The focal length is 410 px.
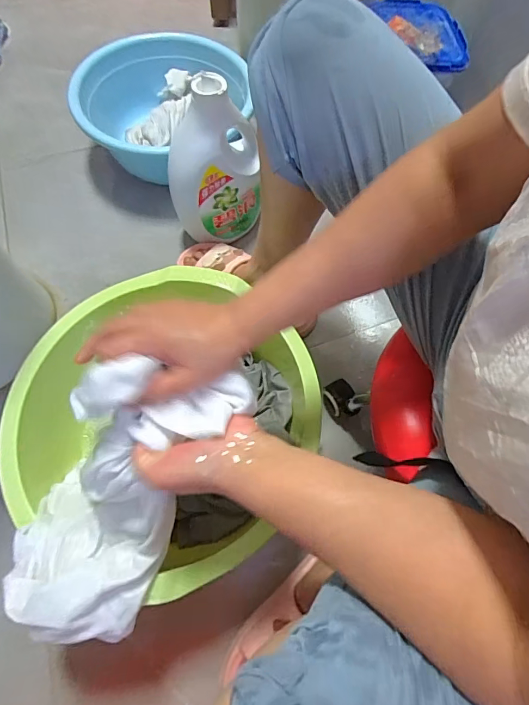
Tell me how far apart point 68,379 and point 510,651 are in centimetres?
63.9

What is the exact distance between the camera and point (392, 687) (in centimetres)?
24.5

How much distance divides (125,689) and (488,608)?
1.746 ft

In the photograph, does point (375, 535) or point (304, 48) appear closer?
point (375, 535)

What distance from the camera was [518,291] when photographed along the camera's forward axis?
0.616 feet

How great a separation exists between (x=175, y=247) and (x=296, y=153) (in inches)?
17.95

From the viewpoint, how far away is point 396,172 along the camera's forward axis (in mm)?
295

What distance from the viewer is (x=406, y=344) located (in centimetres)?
50.2

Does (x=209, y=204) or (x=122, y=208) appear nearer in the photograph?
(x=209, y=204)

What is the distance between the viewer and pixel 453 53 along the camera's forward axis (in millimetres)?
742

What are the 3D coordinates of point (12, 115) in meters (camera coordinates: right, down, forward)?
(-0.600, -0.574, 0.960)

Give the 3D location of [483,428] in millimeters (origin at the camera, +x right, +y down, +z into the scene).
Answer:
(116, 38, 218)

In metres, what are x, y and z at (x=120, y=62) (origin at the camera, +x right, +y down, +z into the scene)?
(-0.296, -0.603, 0.801)

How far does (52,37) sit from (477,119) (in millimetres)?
1240

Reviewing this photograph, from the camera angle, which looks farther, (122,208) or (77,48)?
(77,48)

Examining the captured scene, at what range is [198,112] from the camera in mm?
559

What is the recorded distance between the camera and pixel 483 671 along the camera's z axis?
0.754 feet

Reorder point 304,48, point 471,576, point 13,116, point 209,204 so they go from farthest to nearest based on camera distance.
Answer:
point 13,116, point 209,204, point 304,48, point 471,576

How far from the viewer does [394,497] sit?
0.302 metres

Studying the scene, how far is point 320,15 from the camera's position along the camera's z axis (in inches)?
12.46

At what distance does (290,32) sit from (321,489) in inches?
14.75

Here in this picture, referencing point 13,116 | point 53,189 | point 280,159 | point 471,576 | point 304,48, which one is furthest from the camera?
point 13,116

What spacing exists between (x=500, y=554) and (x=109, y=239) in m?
0.798
